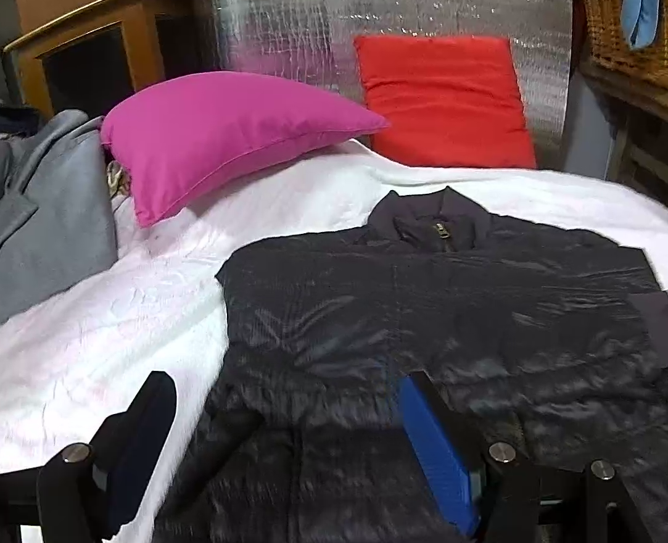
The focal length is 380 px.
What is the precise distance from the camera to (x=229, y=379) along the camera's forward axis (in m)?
0.267

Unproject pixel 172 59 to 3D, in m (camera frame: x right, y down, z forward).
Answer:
(-0.385, -0.536, 0.776)

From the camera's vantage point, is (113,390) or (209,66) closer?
(113,390)

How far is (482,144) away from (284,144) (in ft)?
1.561

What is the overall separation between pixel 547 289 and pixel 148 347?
39.5cm

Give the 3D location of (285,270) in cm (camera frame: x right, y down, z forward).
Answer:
(-4.5, -0.1, 35.4)

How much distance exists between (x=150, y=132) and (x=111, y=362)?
12.21 inches

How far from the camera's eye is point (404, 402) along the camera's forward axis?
0.108 meters

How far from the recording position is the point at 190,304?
388 millimetres

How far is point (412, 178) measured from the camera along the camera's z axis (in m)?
0.634

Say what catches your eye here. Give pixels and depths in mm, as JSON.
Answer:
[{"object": "bed", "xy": [50, 366], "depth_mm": 319}, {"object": "pink pillow", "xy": [223, 132], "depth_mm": 449}, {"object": "black jacket", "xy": [439, 323], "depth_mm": 292}]

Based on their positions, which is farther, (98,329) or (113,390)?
(98,329)

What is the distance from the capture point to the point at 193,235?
539mm

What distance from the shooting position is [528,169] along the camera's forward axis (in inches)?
30.56

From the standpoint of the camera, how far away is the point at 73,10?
0.573 meters

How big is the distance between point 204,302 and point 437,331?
242mm

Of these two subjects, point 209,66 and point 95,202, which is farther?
point 209,66

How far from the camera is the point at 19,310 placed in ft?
1.290
